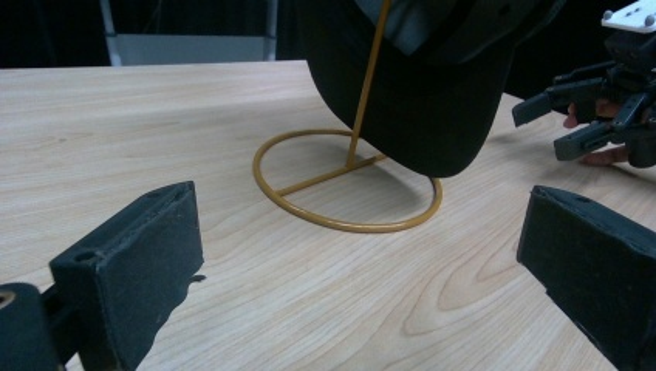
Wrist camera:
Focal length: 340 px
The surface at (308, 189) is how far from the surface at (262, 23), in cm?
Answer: 194 centimeters.
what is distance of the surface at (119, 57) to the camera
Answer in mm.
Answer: 1452 millimeters.
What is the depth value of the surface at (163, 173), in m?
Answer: 0.25 meters.
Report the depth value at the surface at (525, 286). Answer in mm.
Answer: 201 millimeters.
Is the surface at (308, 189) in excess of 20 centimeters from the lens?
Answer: Yep.
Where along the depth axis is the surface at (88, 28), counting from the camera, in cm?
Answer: 135 centimeters.
